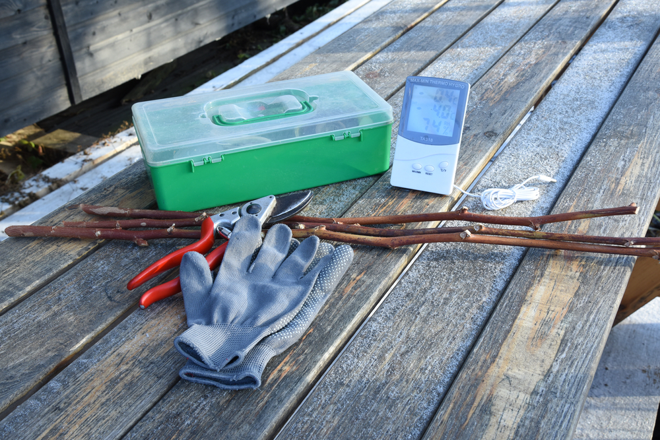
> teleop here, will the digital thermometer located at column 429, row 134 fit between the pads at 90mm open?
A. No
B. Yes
B
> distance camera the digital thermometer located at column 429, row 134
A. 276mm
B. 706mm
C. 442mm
B
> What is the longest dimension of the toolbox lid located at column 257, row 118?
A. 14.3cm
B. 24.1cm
B
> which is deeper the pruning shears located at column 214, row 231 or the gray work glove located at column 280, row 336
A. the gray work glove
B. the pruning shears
B
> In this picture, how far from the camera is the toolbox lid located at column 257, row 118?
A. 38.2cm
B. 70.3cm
B
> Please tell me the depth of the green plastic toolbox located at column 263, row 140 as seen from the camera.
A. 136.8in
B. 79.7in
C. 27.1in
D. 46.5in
C
